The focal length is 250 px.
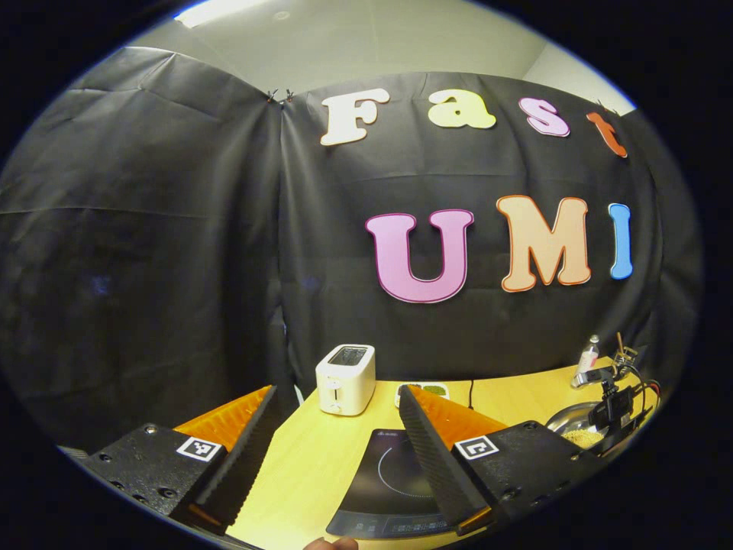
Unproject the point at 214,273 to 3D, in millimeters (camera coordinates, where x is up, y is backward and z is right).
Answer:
(4, -499, -360)

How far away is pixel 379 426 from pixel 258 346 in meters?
0.449

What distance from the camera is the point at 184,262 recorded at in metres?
0.421

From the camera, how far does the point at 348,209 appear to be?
2.402 ft

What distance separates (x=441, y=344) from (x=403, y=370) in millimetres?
160

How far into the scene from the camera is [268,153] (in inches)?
28.11

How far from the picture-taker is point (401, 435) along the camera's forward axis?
1.285 ft

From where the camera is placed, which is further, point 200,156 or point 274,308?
point 274,308

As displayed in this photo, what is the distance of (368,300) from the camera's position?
2.448ft

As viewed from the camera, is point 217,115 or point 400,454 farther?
point 217,115

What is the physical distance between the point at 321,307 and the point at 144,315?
546 millimetres

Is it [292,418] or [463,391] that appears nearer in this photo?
[292,418]

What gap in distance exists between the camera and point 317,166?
2.436ft

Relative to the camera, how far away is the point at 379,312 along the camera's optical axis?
742 mm

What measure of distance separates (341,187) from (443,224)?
0.341m

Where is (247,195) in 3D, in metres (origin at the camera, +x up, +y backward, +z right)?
(0.272, -0.632, -0.351)

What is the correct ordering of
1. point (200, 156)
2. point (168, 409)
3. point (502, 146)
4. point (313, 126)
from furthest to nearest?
point (313, 126) > point (502, 146) > point (200, 156) > point (168, 409)

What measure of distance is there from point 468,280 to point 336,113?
79.3cm

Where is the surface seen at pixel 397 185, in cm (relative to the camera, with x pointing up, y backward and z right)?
(30.4, -68.5, 9.8)

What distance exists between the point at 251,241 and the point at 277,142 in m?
0.469

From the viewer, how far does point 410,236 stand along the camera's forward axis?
694 mm

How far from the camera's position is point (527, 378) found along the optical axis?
60.3cm

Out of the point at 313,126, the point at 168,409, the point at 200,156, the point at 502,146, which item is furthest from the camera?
the point at 313,126
